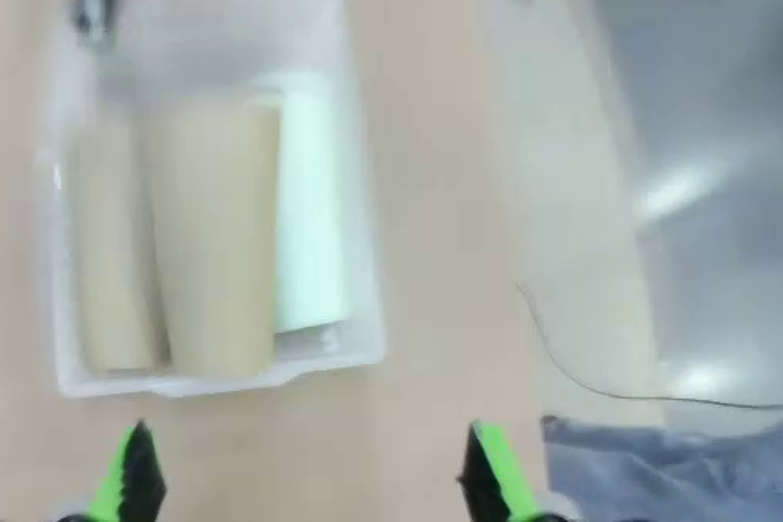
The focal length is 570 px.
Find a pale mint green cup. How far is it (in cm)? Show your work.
Position in the image: (311, 211)
Endpoints: (306, 92), (312, 325)
Size in the image = √((312 - 306)² + (325 - 92)²) = 233 px
Actual size ≈ 15.8 cm
Depth = focal length × actual size / size in the image = 570 × 15.8 / 233 = 38.7 cm
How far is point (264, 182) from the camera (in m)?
0.298
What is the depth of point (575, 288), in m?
1.423
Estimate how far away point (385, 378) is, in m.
0.429
